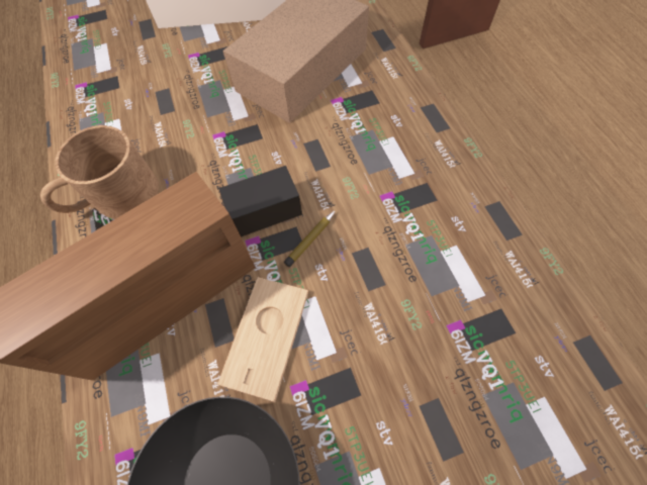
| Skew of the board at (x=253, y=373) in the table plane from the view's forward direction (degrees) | 19 |
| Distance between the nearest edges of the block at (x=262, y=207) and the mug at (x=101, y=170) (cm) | 10.2 |
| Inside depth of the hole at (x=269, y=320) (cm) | 0.7 |
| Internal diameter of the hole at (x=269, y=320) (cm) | 3.1 |
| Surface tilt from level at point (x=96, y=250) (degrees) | 0 |
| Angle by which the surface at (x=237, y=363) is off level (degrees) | 0 |
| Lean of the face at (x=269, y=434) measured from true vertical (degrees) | 38 |
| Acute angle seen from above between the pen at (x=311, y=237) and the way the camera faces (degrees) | 42 |
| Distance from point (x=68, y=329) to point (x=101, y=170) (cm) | 26.5 |
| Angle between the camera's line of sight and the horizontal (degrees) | 64 |
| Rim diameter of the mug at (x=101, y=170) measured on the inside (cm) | 7.9 |
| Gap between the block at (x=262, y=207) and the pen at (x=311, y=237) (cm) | 2.6 |
